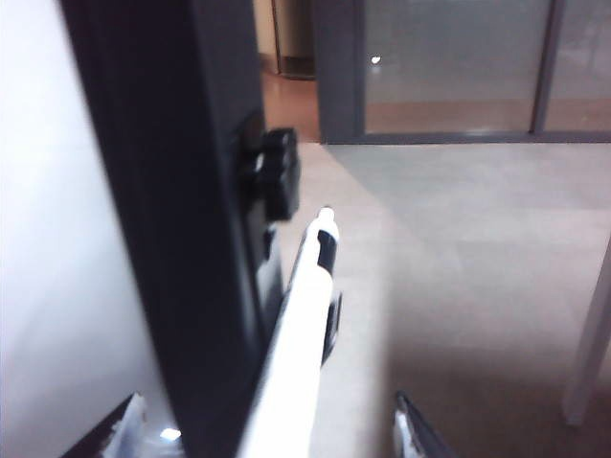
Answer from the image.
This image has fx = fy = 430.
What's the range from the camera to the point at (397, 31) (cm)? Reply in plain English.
The point at (397, 31) sits 246.1 centimeters from the camera.

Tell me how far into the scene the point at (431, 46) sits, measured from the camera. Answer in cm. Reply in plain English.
From where the picture was taken, the point at (431, 46) is about 248.4 centimeters away.

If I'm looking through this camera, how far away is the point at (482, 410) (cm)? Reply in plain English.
The distance between the lens and the point at (482, 410) is 110.9 centimeters.

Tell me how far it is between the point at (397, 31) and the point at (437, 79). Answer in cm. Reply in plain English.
The estimated distance from the point at (437, 79) to the point at (397, 31) is 35.9 centimeters.

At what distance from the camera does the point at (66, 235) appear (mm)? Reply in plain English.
The camera is separated from the point at (66, 235) by 128 millimeters.

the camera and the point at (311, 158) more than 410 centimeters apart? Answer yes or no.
no

